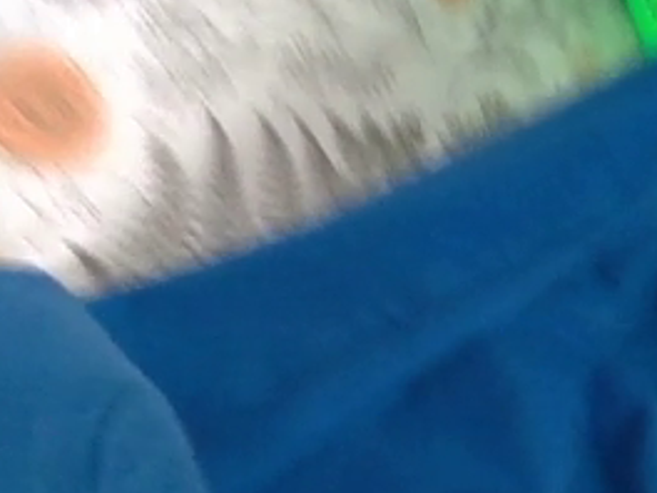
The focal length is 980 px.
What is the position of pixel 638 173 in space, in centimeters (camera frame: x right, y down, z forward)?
(8.3, -1.9, 26.8)

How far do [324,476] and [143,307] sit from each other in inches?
2.70

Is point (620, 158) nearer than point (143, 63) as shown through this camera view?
Yes

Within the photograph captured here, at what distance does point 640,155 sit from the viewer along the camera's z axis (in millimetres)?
266

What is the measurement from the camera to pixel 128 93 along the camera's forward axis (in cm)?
31.2

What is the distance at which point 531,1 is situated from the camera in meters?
0.411

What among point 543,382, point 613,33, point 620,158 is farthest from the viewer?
point 613,33

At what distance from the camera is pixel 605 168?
0.880 ft

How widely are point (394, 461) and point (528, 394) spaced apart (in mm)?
49

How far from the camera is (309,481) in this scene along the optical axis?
265 millimetres

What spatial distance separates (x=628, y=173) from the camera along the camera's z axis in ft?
0.878

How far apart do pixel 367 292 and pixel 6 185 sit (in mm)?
109

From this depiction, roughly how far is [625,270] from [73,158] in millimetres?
179

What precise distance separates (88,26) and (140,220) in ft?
0.217

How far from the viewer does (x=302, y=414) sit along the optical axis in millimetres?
264

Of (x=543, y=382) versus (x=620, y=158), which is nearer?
(x=620, y=158)

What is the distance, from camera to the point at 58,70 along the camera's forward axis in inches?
11.96

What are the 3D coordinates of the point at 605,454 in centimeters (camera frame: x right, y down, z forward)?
(8.8, 6.6, 31.0)

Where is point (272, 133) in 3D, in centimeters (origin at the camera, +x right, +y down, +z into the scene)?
(-1.9, -3.7, 33.1)

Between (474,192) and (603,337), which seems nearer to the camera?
(474,192)

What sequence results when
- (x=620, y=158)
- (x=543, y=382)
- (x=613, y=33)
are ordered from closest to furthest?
1. (x=620, y=158)
2. (x=543, y=382)
3. (x=613, y=33)

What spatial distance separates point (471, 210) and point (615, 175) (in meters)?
0.039

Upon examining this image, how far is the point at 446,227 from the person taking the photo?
0.916 ft
